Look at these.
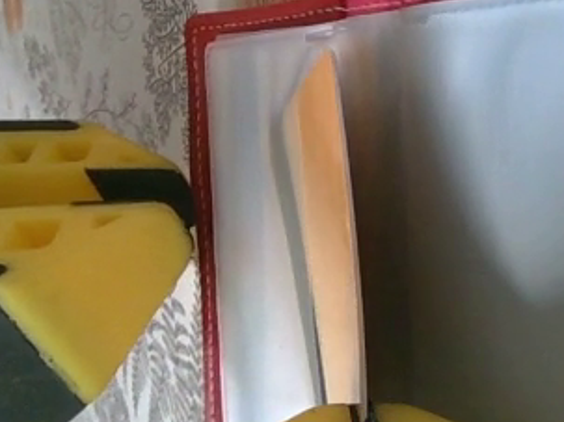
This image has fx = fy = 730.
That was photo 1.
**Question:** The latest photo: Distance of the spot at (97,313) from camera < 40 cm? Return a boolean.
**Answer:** True

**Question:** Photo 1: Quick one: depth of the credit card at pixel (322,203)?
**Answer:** Approx. 11.4 cm.

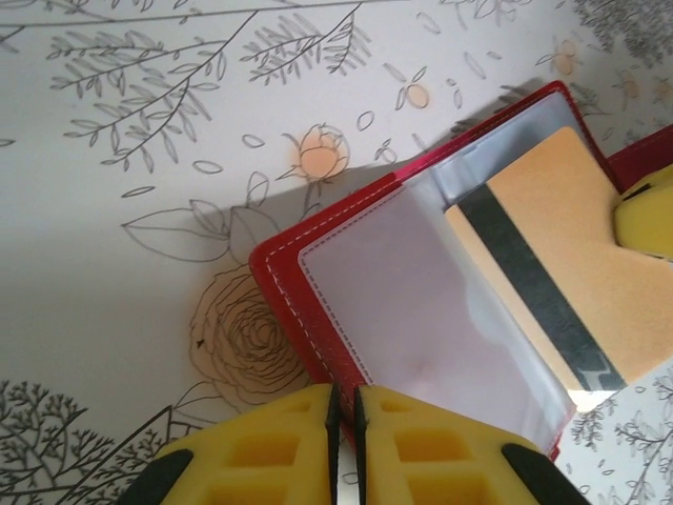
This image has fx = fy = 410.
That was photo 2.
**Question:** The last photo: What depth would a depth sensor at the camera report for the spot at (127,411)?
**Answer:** Approx. 9.4 cm.

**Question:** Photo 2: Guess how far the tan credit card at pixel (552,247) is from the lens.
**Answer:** Approx. 13.7 cm.

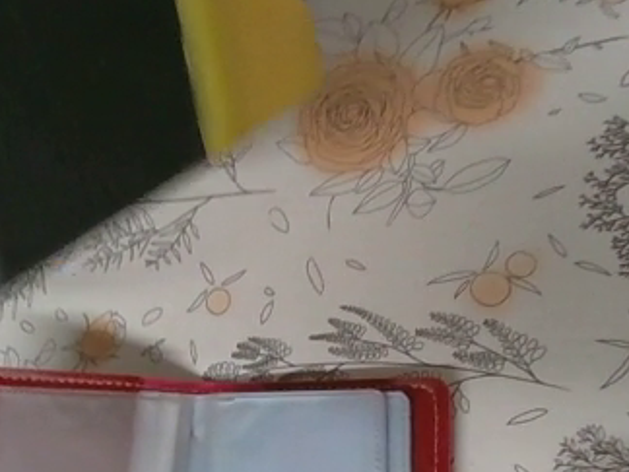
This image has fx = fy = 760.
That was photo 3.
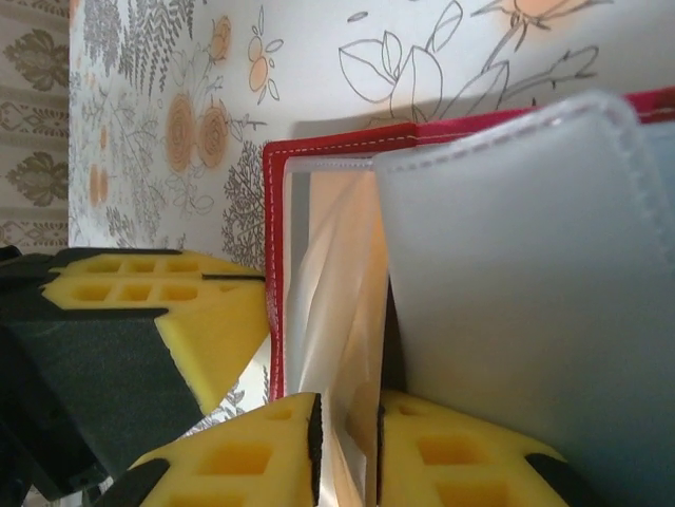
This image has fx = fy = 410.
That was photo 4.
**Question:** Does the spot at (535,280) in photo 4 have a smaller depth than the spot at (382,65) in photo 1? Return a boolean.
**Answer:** True

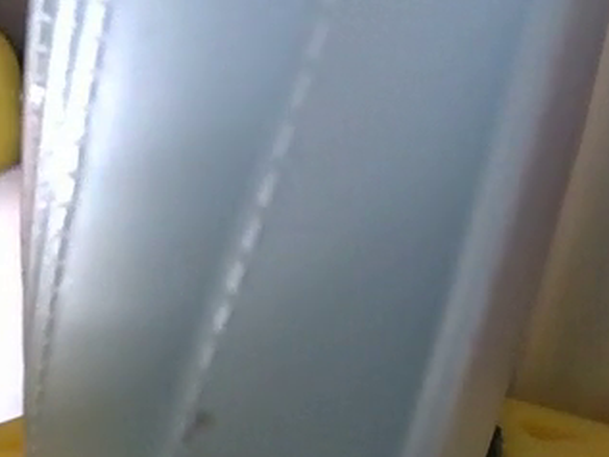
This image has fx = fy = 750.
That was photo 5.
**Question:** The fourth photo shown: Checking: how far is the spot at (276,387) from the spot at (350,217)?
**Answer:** Approx. 7.1 cm.

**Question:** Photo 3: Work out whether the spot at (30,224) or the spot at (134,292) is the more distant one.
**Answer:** The spot at (134,292).

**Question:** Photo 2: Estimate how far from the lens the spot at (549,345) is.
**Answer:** Approx. 13.6 cm.

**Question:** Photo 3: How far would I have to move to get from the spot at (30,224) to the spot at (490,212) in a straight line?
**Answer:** Approx. 16.1 cm.

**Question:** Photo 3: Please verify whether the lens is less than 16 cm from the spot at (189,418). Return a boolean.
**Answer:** False

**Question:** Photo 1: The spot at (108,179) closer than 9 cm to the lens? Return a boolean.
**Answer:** False

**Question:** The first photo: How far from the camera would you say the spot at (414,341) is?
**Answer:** Approx. 11.2 cm.

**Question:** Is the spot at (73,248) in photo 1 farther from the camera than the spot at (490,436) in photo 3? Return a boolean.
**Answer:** False

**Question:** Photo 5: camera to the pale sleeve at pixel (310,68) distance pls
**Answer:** Approx. 4.8 cm.

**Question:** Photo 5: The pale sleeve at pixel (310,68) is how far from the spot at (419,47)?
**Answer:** Approx. 0.7 cm.

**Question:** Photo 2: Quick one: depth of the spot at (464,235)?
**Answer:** Approx. 13.5 cm.

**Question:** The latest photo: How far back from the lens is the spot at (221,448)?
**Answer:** Approx. 5.5 cm.

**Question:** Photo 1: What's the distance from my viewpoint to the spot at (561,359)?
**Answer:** Approx. 8.6 cm.

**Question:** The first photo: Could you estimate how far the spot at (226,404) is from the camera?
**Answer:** Approx. 17.3 cm.

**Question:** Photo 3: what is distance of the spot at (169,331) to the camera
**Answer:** Approx. 25.7 cm.

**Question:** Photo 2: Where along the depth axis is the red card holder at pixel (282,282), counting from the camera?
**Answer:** Approx. 9.7 cm.

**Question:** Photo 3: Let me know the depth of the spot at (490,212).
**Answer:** Approx. 23.1 cm.

